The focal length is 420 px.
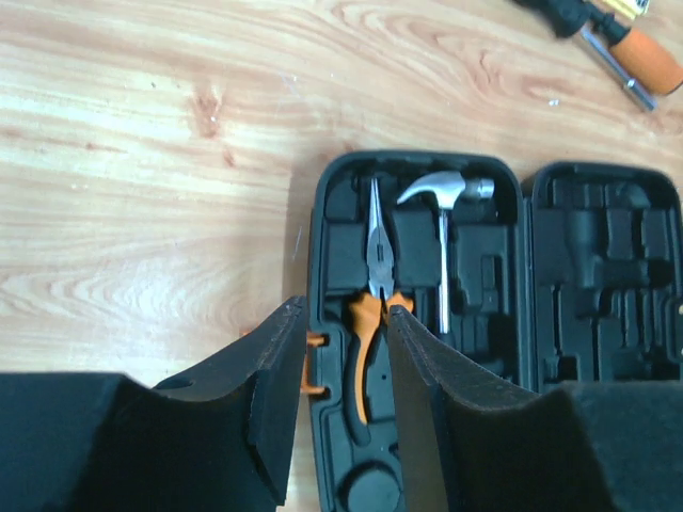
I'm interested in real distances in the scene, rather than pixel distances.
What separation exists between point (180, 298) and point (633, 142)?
0.382 meters

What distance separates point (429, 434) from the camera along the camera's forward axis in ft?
0.225

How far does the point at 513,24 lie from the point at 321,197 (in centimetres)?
22.3

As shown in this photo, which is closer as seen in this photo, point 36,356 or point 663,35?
point 36,356

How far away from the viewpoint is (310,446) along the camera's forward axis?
0.266m

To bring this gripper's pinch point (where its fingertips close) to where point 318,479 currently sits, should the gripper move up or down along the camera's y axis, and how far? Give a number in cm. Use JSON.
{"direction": "down", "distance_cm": 10.7}

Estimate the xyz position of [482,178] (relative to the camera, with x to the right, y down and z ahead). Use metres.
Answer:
(0.091, -0.055, 0.280)

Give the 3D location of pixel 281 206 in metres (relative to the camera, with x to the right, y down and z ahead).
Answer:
(-0.042, -0.034, 0.265)

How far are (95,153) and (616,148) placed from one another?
0.389m

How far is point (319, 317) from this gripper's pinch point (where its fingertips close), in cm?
8.8

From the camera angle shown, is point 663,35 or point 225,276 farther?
point 663,35

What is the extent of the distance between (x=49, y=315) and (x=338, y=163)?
0.181m

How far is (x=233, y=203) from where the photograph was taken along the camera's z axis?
0.840 ft

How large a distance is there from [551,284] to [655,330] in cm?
10.2

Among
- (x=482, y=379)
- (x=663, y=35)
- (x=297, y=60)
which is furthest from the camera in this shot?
(x=663, y=35)

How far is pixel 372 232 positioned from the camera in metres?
0.260

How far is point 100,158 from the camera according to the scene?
235mm

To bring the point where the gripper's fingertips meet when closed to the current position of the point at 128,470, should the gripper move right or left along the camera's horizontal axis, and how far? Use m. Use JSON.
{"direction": "left", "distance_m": 0.019}

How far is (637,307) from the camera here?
32.1cm

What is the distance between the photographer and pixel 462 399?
0.214 ft

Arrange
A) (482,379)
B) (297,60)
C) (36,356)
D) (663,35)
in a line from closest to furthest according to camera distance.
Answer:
(482,379), (36,356), (297,60), (663,35)

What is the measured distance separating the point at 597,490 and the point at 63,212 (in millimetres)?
270

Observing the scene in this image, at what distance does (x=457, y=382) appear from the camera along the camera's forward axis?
0.079m

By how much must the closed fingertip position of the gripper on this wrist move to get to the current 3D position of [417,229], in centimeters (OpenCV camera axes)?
(4.5, -3.7, 11.3)

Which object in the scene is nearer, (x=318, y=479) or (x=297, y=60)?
(x=318, y=479)

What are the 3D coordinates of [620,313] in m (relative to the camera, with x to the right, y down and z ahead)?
(0.209, 0.041, 0.317)

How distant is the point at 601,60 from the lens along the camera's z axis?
34.7cm
